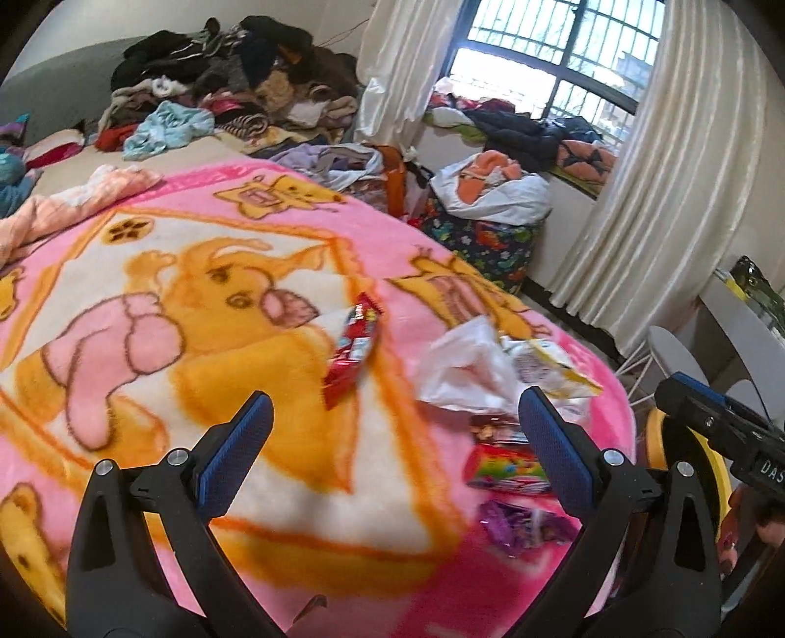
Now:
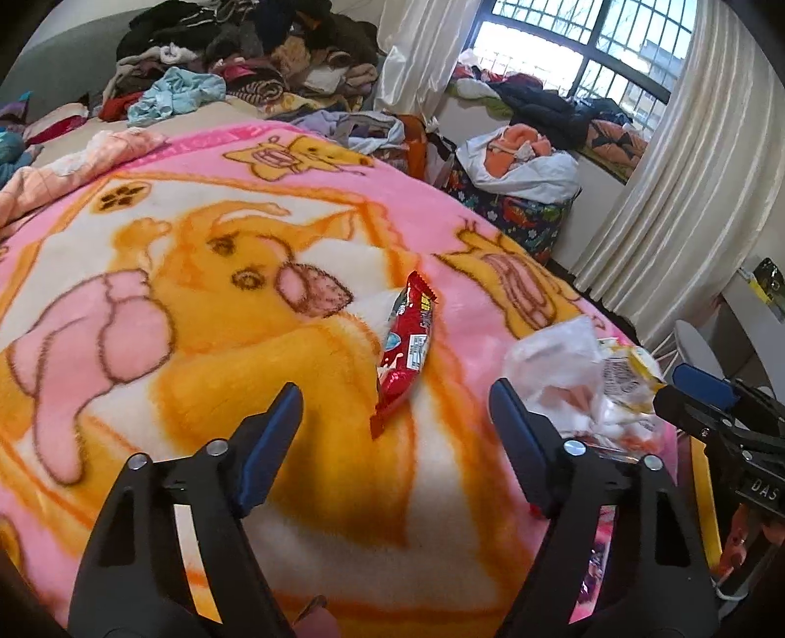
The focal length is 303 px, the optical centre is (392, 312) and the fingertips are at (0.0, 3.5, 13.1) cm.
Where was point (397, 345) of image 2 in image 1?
[346, 345]
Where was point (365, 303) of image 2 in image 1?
[326, 317]
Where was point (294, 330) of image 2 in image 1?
[273, 336]
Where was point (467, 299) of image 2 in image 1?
[411, 313]
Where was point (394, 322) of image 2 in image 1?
[346, 329]
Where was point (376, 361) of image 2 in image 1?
[330, 357]
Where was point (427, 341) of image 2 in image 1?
[369, 342]
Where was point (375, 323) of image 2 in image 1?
[332, 331]
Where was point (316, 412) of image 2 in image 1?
[286, 392]
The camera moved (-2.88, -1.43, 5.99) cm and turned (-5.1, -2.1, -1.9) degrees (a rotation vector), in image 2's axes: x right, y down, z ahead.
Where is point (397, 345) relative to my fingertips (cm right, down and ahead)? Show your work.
In image 1: (346, 345)
Lens distortion: small
Corrected for the turn = (346, 345) rotated by (5.1, 2.1, 1.9) degrees = (357, 316)
Parallax in x = 357 - 397 = -40 px
Pixels from centre = 357 - 392 = -35 px
Depth = (focal length · move right - pixels from centre · move ahead) / parallax = (303 · (-2.88) - (-35) · 5.99) / (-40) = (-872.64 - (-209.65)) / (-40) = -662.99 / (-40) = 16.6 cm
Right of the camera = (x - centre x) · depth / focal length = (397 - 392) · 16.6 / 303 = 0.3 cm
Down from the camera = (y - centre y) · depth / focal length = (345 - 312) · 16.6 / 303 = 1.8 cm
From the fingertips = (right, down, depth) - fingertips = (0.3, 1.8, 16.6) - (0.0, 3.5, 13.1) = (0.3, -1.7, 3.5) cm
Would closing now pinch that exact spot? no
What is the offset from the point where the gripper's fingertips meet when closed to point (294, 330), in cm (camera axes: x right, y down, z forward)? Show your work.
In image 1: (273, 336)
Lens distortion: small
Corrected for the turn = (273, 336) rotated by (5.1, 2.1, 1.9) degrees = (286, 305)
Parallax in y = 305 - 330 = -25 px
Pixels from centre = 305 - 312 = -7 px
Depth = (focal length · move down - pixels from centre · move ahead) / parallax = (303 · (-1.43) - (-7) · 5.99) / (-25) = (-433.29 - (-41.93)) / (-25) = -391.36 / (-25) = 15.7 cm
Right of the camera ≈ -5.2 cm
Down from the camera ≈ 0.9 cm
From the fingertips = (right, down, depth) - fingertips = (-5.2, 0.9, 15.7) - (0.0, 3.5, 13.1) = (-5.2, -2.6, 2.6) cm
Would closing now pinch that exact spot? no
